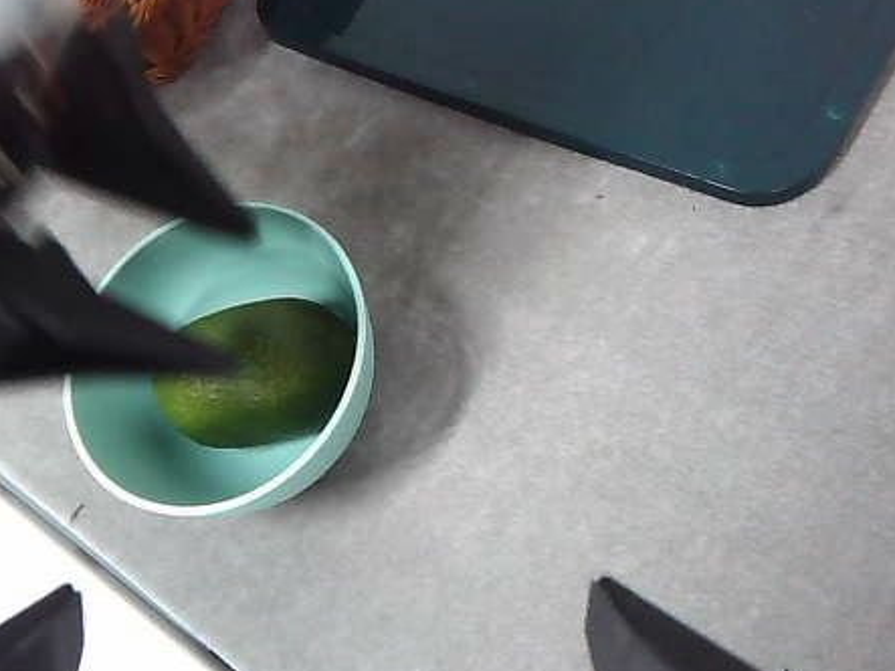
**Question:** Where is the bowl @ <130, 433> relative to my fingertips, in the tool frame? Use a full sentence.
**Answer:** The fingertips will meet the bowl @ <130, 433> after a gripper-frame move of 79 mm to the left, 69 mm down and 216 mm forward.

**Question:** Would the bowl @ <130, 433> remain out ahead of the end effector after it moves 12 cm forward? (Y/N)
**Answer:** Y

